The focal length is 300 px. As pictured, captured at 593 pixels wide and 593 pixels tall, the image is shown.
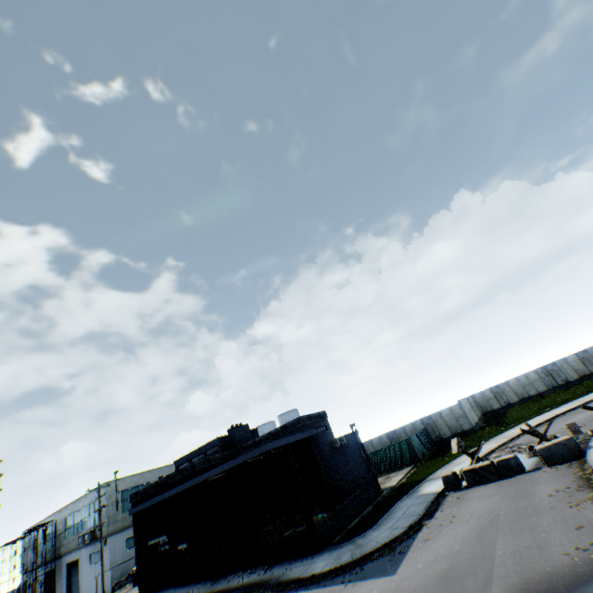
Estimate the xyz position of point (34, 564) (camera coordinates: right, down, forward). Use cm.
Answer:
(-3013, 3087, 3412)

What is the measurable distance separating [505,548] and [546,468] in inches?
308

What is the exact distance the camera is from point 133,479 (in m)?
35.9

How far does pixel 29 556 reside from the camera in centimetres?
3566

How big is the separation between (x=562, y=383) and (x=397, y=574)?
41.6m

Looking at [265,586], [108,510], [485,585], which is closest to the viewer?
[485,585]

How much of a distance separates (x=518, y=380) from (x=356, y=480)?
3171cm

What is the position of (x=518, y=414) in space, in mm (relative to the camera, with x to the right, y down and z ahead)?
(24488, 13036, 32719)

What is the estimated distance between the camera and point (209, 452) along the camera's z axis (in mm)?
26797

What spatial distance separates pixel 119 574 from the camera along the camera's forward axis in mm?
30547

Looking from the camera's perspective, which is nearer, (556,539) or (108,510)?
(556,539)

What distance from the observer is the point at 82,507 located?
35.7m

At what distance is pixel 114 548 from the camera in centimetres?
3136

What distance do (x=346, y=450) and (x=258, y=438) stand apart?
732 cm

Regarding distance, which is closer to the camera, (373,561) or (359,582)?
(359,582)

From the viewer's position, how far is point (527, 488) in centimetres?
1341

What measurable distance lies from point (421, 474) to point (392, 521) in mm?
9853

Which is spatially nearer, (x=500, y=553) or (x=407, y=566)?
(x=500, y=553)

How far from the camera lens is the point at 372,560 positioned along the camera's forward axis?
1278cm

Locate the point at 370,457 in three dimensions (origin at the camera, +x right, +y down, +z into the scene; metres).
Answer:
(8.15, 17.79, 32.81)

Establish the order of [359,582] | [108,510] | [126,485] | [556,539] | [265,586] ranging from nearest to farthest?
[556,539]
[359,582]
[265,586]
[108,510]
[126,485]

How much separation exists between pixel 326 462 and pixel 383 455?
43.3 feet

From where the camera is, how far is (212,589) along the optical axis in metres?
17.2
